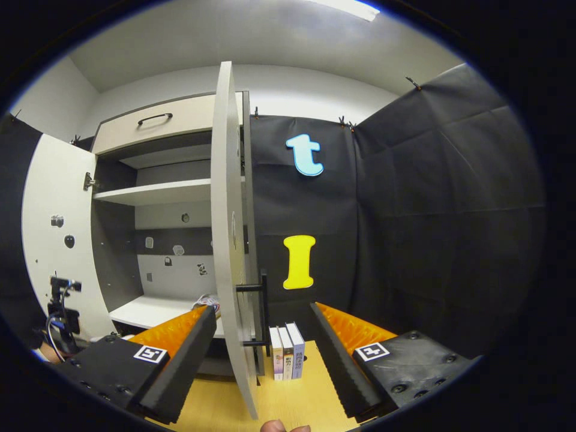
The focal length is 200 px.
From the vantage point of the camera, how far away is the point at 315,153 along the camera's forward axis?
1044mm

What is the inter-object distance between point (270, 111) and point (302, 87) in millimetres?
426

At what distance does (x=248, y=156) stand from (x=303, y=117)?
2.940 feet

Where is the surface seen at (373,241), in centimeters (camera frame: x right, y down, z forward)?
(45.3, 14.6, 93.4)

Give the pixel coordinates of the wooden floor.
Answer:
(289,402)

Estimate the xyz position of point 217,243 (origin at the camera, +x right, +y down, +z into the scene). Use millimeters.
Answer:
(-63, 28, 163)

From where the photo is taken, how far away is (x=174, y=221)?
2.167 feet

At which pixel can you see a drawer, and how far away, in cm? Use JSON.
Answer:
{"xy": [157, 123], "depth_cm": 38.7}

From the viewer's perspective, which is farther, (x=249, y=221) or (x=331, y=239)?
(x=331, y=239)

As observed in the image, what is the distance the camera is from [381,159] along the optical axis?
884mm

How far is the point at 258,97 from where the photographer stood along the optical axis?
3.457 ft

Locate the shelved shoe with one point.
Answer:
[209, 300]

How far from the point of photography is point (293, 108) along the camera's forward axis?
1095 millimetres

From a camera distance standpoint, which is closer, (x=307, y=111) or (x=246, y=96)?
(x=246, y=96)

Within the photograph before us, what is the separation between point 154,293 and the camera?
1.970 ft

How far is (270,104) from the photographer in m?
1.06

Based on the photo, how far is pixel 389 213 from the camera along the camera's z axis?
841 millimetres

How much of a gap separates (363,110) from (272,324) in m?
1.79

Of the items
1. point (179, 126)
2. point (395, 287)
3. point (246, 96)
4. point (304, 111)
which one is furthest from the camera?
point (304, 111)

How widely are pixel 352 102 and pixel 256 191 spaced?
3.775 feet
